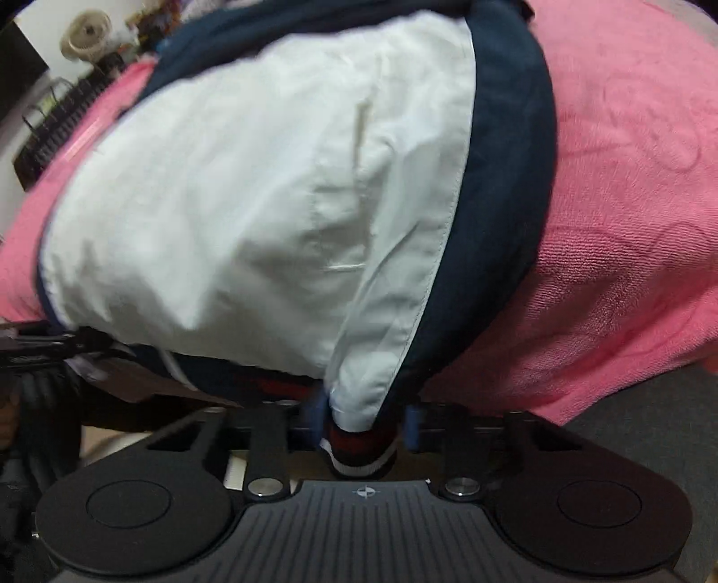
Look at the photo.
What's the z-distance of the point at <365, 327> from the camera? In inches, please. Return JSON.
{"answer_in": 4.1}
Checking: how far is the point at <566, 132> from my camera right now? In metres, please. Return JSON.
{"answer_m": 0.111}
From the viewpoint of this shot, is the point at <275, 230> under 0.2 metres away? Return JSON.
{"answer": true}
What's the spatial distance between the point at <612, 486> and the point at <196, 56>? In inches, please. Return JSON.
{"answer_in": 17.6}
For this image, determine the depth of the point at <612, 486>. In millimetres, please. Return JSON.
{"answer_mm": 46}
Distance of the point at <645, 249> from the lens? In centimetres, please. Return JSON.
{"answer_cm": 9.2}
